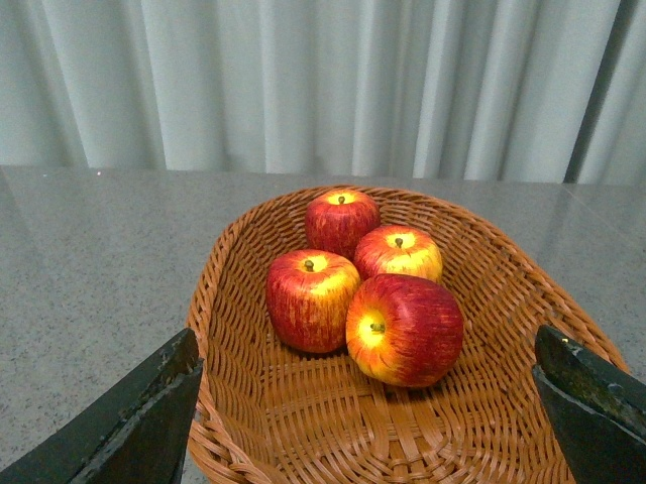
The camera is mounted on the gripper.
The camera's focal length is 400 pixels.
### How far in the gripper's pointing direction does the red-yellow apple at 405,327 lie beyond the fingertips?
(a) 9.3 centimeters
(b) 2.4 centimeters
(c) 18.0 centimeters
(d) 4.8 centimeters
a

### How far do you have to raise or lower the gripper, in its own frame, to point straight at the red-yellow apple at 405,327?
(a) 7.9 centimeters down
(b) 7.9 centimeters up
a

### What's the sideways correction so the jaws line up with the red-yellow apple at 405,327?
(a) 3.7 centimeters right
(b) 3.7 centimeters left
a

